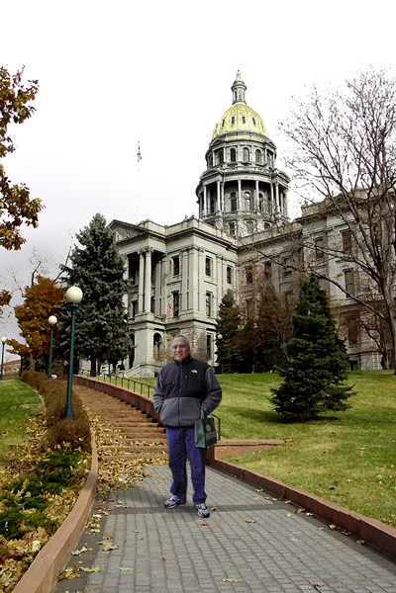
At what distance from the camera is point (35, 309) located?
136 feet

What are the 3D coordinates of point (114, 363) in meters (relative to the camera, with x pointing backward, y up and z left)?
(-38.19, -4.74, 5.93)

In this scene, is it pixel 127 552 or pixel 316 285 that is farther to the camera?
pixel 316 285

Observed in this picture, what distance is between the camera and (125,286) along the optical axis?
39.0 meters

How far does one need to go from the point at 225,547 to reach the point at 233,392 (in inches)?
814

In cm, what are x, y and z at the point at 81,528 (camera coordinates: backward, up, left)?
(-588, -253, 127)

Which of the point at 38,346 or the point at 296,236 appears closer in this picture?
the point at 296,236

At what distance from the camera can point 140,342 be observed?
58.2 m

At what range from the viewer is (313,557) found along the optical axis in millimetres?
5281

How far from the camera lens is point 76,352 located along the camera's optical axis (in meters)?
36.3

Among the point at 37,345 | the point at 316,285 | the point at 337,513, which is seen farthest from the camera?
the point at 37,345

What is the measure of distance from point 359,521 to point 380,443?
21.2 feet

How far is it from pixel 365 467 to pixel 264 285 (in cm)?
4158

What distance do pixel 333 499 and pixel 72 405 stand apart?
817cm

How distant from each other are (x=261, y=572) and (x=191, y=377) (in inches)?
110

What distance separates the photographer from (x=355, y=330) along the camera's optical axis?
4591cm

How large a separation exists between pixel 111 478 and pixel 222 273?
179 feet

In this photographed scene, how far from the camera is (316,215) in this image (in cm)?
3334

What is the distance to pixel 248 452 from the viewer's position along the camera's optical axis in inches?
484

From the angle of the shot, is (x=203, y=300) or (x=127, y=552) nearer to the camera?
(x=127, y=552)

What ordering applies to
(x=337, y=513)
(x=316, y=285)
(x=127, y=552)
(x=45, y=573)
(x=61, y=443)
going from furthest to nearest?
(x=316, y=285)
(x=61, y=443)
(x=337, y=513)
(x=127, y=552)
(x=45, y=573)

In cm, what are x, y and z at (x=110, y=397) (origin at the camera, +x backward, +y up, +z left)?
(-2331, -439, 379)

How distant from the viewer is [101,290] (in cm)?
3741
